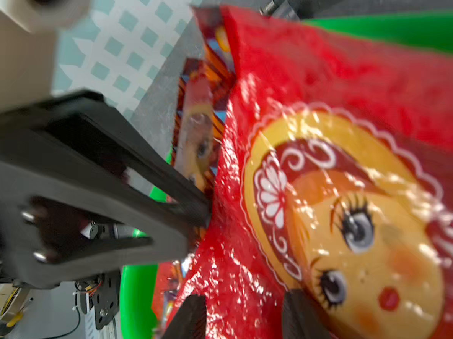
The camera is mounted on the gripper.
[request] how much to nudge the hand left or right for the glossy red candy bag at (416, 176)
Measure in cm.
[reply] right 4.4
